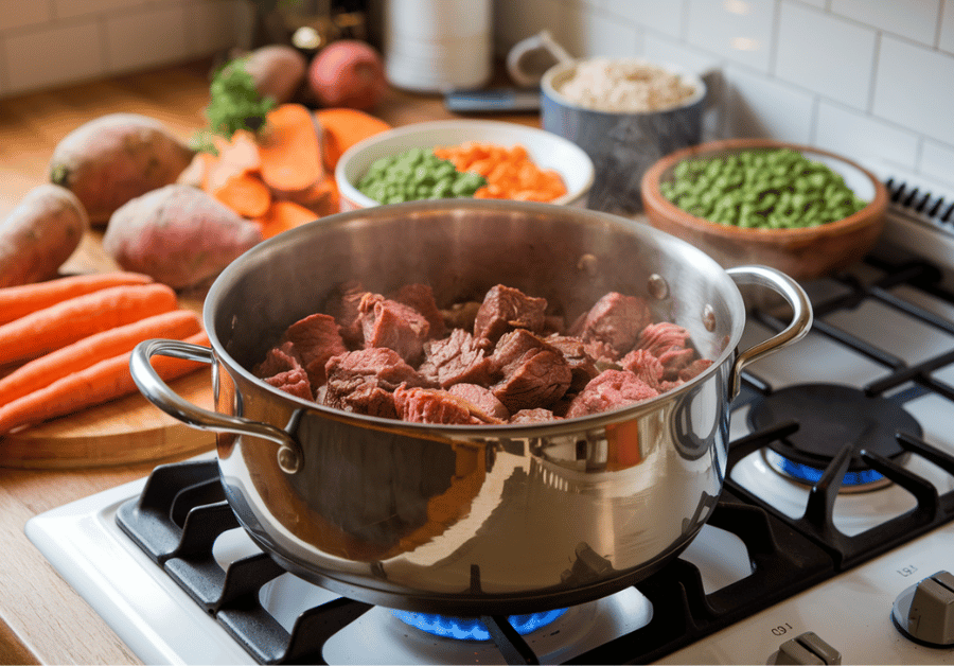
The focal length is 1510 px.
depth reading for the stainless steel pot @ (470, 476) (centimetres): 71
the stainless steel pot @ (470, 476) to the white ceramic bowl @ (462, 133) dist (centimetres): 50
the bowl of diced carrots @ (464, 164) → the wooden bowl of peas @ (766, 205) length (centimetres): 22
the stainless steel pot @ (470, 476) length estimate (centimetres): 32
